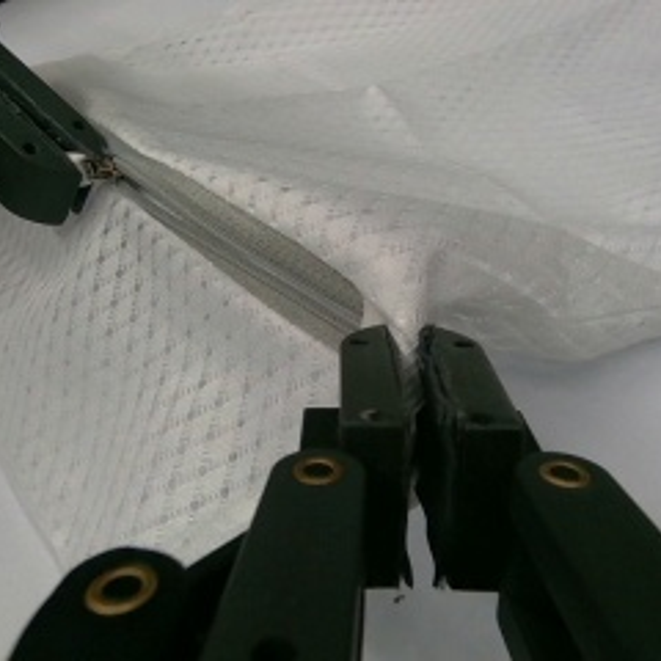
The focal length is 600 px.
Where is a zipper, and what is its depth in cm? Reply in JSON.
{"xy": [293, 282], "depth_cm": 14.2}
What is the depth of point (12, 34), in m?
0.34
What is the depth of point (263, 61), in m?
0.28
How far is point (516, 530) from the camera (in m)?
0.07
